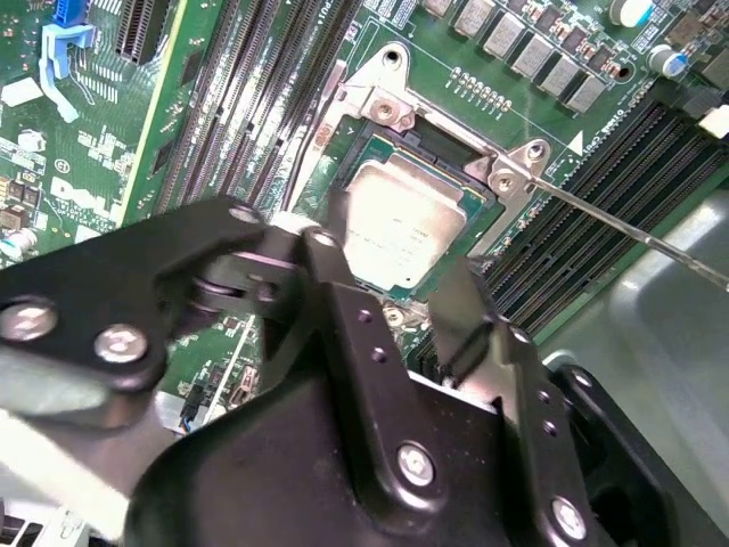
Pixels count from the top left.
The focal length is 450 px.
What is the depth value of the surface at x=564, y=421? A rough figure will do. 4 inches
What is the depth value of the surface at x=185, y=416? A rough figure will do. 8 inches
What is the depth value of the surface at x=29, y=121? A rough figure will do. 6 inches
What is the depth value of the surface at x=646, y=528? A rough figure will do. 3 inches
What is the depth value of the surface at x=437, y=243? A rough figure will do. 6 inches
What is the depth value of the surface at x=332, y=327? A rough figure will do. 3 inches
